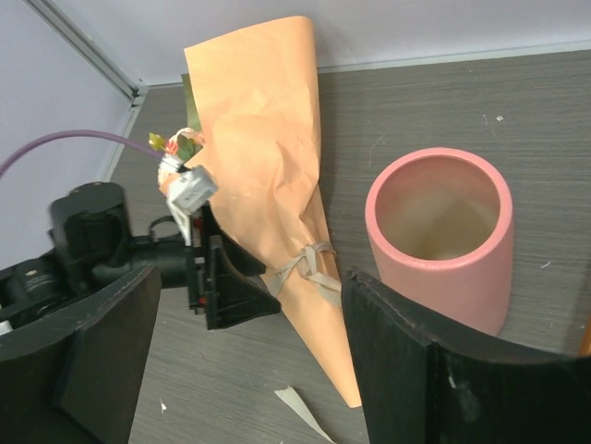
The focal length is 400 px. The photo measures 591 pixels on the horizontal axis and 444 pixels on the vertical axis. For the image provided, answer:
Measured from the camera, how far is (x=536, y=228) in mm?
502

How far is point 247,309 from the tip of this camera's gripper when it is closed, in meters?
0.29

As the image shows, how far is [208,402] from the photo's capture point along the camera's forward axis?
548 millimetres

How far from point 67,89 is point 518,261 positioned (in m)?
0.87

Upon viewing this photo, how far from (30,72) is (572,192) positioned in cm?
91.2

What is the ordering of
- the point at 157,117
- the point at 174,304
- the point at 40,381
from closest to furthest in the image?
the point at 40,381 < the point at 174,304 < the point at 157,117

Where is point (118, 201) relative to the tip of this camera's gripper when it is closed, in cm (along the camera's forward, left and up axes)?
(21.4, 14.9, 4.0)

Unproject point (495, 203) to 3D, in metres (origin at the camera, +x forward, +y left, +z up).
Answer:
(0.266, -0.126, 0.012)

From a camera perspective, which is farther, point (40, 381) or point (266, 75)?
point (266, 75)

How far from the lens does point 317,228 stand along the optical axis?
533mm

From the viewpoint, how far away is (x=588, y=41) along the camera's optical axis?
1.893 ft

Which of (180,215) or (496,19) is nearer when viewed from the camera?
(180,215)

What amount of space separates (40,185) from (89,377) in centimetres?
84.9

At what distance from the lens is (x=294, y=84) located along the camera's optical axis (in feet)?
1.90

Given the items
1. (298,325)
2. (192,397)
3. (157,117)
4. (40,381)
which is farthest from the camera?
(157,117)

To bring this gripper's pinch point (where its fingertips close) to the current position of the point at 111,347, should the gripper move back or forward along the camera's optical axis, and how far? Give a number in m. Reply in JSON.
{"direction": "back", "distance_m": 0.051}

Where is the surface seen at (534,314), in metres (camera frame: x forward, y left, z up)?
(0.466, -0.262, -0.102)

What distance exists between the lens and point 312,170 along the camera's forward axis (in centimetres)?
54.9

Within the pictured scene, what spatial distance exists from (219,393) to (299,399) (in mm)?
120

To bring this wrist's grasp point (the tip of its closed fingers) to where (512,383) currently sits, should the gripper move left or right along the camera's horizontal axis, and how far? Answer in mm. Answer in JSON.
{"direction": "right", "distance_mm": 46}

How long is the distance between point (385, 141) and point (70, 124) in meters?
0.66

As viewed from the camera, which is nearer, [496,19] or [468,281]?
[468,281]

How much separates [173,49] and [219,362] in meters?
0.61

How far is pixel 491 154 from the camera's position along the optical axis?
558mm

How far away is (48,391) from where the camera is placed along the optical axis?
67mm

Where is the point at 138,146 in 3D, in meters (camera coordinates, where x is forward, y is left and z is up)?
(0.809, 0.330, 0.158)

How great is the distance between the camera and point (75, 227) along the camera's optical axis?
0.34 meters
